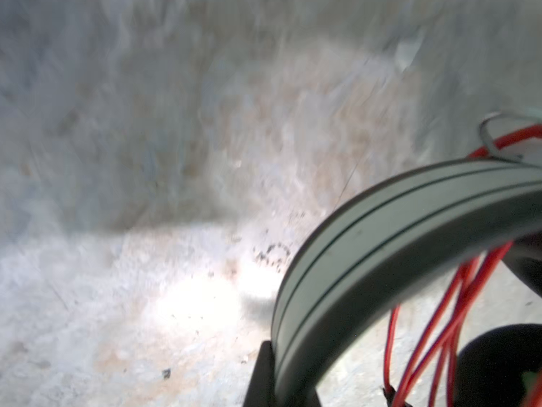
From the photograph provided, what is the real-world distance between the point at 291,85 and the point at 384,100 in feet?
0.204

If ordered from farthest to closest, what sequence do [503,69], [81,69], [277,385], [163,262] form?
[503,69] > [163,262] > [81,69] > [277,385]

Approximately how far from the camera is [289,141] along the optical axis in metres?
0.137

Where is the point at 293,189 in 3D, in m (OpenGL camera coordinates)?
(0.013, 0.007, -0.144)

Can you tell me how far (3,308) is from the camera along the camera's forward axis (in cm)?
11.3

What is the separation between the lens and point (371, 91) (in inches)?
5.73

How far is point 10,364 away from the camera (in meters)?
0.118

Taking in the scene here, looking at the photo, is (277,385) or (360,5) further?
(360,5)

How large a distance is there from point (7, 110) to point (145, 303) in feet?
0.320

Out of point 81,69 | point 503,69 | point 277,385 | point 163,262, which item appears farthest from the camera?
point 503,69

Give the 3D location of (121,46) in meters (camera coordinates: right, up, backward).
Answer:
(-0.062, 0.061, -0.105)

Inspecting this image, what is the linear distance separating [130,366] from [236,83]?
155 mm

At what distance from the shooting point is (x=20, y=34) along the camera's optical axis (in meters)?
0.096

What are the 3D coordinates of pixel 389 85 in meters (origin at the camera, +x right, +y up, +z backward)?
(0.073, 0.067, -0.148)

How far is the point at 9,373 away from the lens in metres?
0.119

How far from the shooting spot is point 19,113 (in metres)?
0.100

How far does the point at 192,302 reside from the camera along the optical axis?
0.459 feet

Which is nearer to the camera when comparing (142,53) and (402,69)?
(142,53)

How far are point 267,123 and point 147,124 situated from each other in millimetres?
57

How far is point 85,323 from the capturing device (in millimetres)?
125

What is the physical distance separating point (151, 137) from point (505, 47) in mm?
238

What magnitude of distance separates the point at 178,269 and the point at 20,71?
0.100 m

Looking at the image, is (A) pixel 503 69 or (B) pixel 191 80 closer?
(B) pixel 191 80
